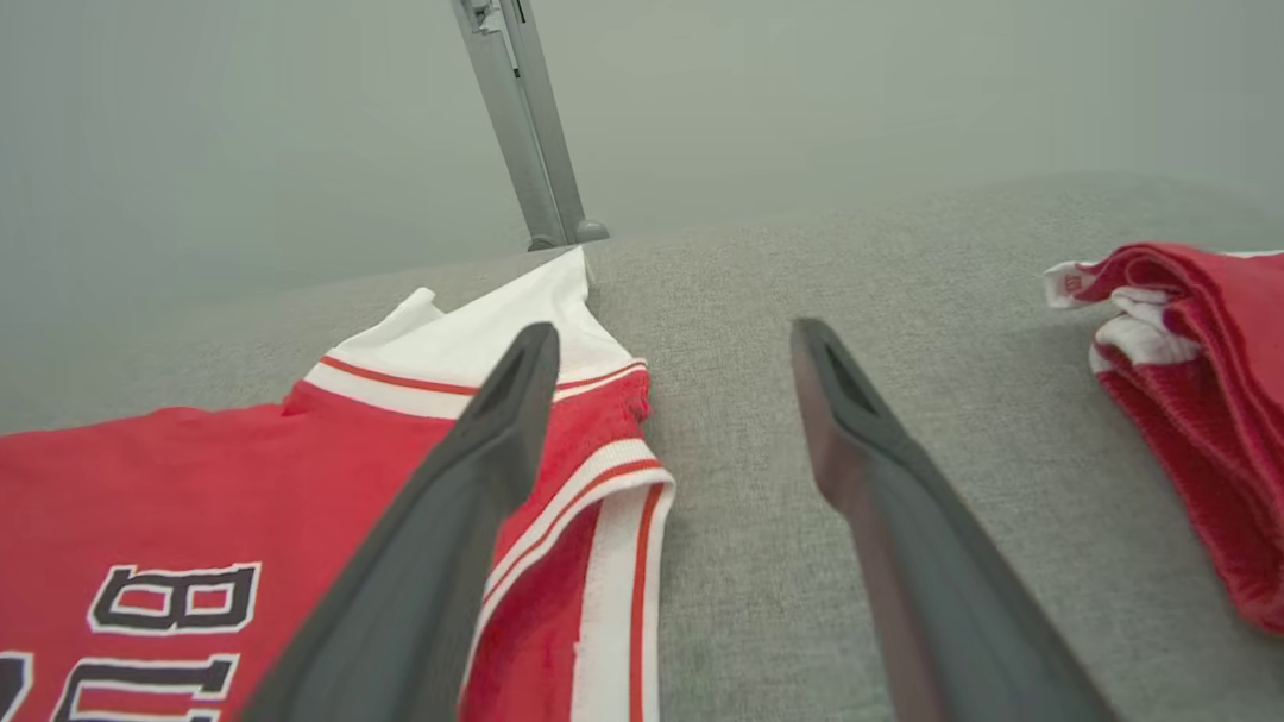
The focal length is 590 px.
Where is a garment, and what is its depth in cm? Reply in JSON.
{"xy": [1250, 357], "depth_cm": 13.9}
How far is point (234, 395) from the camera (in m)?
0.294
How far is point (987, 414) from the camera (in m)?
0.208
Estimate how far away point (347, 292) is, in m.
0.386
